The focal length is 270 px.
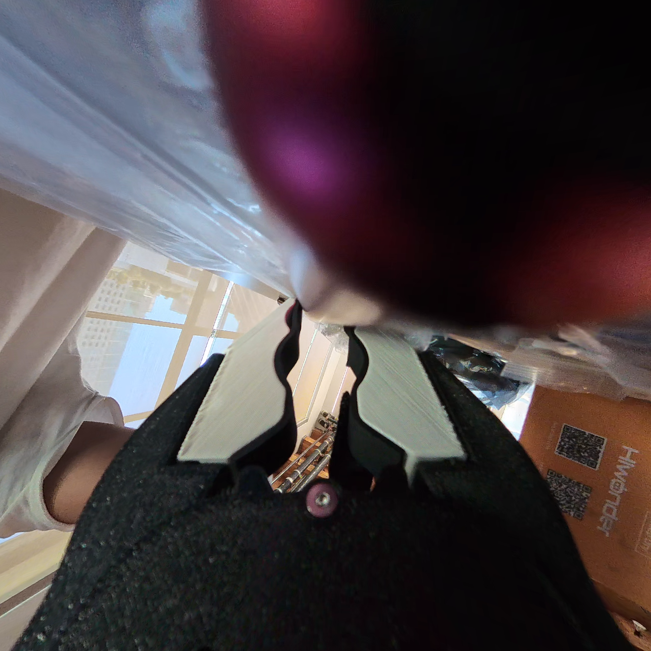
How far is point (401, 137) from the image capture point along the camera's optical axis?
0.038 meters

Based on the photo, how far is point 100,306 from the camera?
5.540 ft

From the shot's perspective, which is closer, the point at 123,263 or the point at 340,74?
the point at 340,74

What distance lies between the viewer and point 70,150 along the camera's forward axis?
0.071m

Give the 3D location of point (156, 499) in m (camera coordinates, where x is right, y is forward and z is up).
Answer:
(-0.034, 0.055, -0.035)

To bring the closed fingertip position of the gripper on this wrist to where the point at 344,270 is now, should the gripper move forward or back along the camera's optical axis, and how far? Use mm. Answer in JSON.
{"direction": "back", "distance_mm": 85}

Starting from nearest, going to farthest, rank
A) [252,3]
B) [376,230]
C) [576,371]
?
[252,3], [376,230], [576,371]

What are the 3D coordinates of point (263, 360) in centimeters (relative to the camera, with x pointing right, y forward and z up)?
(-2.1, 9.0, -1.2)

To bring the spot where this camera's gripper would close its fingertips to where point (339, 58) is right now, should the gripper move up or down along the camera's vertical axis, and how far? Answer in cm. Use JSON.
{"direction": "up", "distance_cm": 1.8}

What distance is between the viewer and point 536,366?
121mm

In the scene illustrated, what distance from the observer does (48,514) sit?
274mm

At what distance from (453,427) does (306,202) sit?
0.064 m

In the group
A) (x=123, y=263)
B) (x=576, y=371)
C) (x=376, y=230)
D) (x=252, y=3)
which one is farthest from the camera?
(x=123, y=263)

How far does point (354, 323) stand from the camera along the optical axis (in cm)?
10.2

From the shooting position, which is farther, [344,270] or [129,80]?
[344,270]

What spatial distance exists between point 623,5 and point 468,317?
5.8cm

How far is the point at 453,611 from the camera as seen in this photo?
0.039 meters

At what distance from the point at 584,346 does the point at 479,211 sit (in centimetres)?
6.7

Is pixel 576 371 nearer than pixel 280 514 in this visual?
No

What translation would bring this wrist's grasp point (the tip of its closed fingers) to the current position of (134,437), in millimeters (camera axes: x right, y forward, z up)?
(-46, -86, -43)

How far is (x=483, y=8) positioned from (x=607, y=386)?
14.5 cm

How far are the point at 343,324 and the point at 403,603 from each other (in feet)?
0.266

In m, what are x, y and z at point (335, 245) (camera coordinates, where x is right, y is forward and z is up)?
(0.002, 0.061, 0.018)

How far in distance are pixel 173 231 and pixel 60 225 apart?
9.73 inches

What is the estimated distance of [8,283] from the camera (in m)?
0.224

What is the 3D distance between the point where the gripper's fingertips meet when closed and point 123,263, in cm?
201.9

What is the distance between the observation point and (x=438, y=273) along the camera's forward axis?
61 mm
